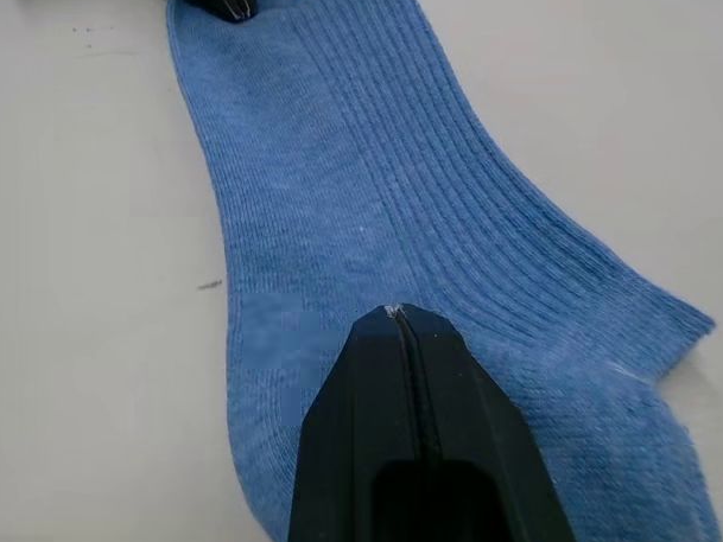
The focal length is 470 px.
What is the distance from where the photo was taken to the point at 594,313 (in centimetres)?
10.1

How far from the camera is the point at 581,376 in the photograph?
87mm

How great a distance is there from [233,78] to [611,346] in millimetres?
124

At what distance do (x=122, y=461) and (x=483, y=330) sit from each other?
7.7 centimetres

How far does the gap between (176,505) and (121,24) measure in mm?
157

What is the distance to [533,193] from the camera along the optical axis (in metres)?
0.114

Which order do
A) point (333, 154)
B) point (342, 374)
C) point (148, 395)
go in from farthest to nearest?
point (333, 154) → point (148, 395) → point (342, 374)

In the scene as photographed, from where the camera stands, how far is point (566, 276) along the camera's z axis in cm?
10.6

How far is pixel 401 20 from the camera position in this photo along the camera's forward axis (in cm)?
13.6

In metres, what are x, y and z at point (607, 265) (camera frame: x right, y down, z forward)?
(0.056, -0.001, 0.105)

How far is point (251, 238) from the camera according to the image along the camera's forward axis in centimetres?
10.9

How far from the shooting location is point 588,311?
10.2cm

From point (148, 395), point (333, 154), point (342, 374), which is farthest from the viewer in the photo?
point (333, 154)

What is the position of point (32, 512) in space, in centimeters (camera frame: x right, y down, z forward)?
(-6.0, 4.4, 8.2)

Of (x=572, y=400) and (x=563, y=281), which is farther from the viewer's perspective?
(x=563, y=281)

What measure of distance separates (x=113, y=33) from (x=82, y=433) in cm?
13.4

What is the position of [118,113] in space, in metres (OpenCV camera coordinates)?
(-0.072, -0.047, 0.135)

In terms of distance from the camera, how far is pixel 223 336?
10.0 centimetres

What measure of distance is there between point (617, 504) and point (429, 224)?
0.223ft

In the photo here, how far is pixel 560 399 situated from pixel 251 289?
0.067 metres

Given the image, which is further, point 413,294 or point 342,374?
point 413,294

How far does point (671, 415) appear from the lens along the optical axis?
0.083 metres

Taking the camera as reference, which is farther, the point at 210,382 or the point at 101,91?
the point at 101,91
